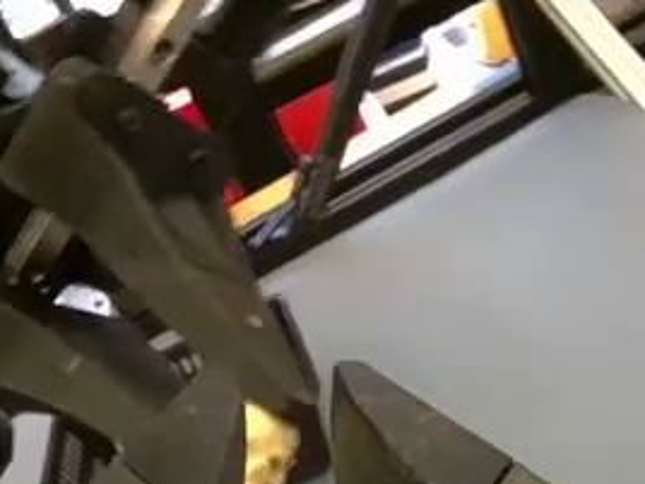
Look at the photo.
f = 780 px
Prompt: How much distance lies between the point at <581, 268> and the point at <174, 328>, point to point?
[A] 34.5 cm
[B] 18.7 cm
Response: [A]

Prompt: From this vantage point, how far off is the point at <482, 246>?
[A] 17.4 cm
[B] 24.8 cm
[C] 50.7 cm
[D] 35.5 cm
Response: [C]

Prompt: Please identify which of the point at <542, 13> and the point at <280, 85> is nearest the camera.
[A] the point at <280, 85>
[B] the point at <542, 13>
Response: [B]

